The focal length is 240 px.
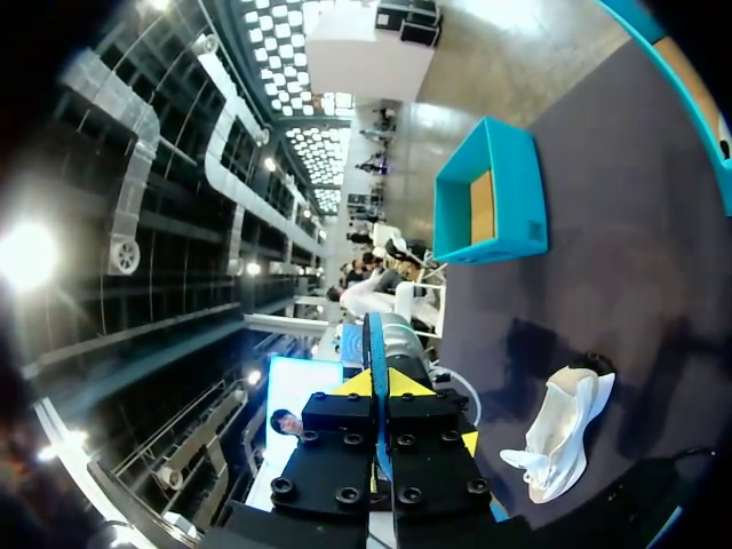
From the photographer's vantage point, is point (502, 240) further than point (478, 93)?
No

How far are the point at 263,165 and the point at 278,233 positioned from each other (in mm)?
2334

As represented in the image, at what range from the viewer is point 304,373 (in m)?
1.846

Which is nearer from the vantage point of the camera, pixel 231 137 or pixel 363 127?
pixel 231 137

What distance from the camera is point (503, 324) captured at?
56.8cm

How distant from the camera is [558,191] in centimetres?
37.3

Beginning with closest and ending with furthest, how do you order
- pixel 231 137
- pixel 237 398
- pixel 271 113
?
pixel 231 137, pixel 237 398, pixel 271 113

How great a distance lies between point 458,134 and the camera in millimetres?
2534

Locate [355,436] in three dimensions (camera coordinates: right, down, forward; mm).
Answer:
(-9, 54, 71)

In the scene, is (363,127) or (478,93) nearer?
(478,93)

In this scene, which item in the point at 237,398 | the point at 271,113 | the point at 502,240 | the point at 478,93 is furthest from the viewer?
the point at 271,113

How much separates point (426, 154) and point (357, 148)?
421.9 cm

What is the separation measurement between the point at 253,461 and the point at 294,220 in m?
7.575

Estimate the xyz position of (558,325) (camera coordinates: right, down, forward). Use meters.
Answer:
(0.344, 0.086, 0.373)

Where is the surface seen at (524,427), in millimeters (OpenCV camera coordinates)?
(322, 330, 401)

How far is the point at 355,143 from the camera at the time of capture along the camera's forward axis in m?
7.001

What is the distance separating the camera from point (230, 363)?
5310mm

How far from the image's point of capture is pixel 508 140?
41.0 cm

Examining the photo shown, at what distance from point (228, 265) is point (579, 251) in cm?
660.6

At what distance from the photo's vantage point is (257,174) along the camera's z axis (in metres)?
6.124

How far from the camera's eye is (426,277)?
2584 millimetres

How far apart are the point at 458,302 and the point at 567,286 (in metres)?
0.523

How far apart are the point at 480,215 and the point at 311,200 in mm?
7956
